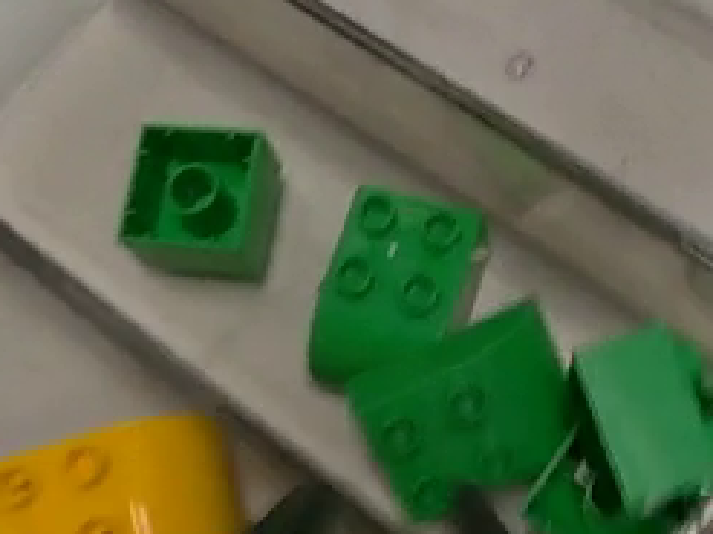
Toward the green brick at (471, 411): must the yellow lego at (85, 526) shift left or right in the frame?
right
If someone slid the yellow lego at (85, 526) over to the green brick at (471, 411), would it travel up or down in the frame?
up
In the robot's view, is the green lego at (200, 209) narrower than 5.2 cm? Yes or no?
yes
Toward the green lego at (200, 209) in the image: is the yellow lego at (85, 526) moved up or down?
up
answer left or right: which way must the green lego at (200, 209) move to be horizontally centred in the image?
right
